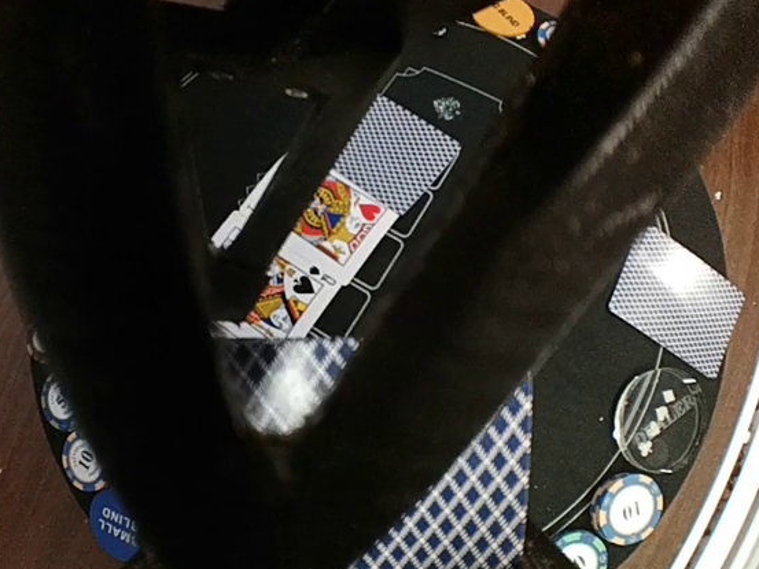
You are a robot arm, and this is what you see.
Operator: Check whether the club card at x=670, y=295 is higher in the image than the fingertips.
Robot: yes
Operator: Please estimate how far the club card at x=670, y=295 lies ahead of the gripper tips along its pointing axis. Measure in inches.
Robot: around 5.7 in
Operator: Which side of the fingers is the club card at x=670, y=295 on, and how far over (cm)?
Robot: 19.2 cm right
